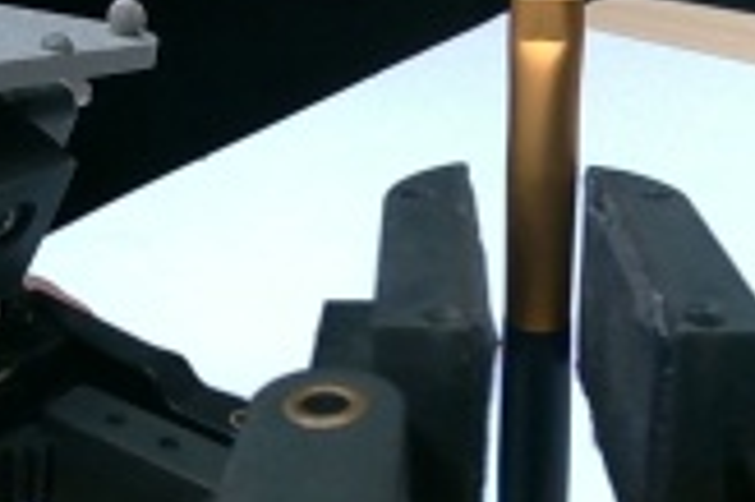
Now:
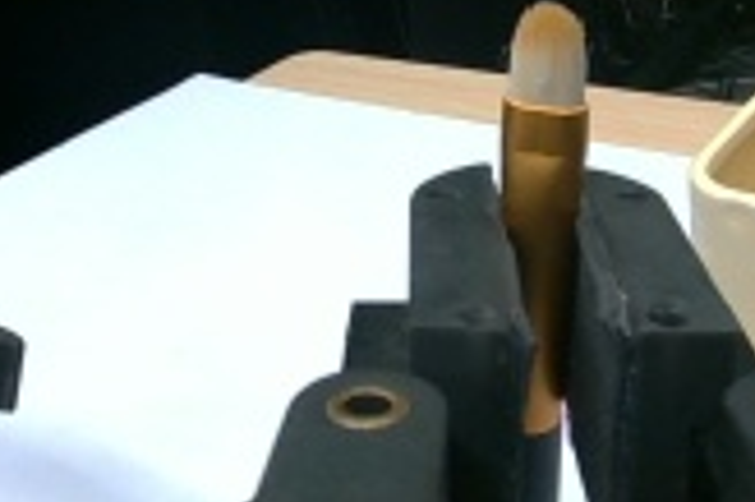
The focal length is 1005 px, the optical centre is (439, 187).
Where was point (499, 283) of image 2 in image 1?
on the gripper
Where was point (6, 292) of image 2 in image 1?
[337, 224]
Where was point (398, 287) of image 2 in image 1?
out of view
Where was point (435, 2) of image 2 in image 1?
out of view
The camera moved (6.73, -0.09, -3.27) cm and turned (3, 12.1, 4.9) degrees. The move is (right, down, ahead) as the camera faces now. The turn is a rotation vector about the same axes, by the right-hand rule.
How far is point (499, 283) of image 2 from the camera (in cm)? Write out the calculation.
Match in image 1: it moves with the camera, so can't triangulate
Depth by eye ≈ 8.1 cm
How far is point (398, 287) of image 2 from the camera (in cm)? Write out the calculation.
Match in image 1: out of view, so can't triangulate
Depth by eye ≈ 44.2 cm
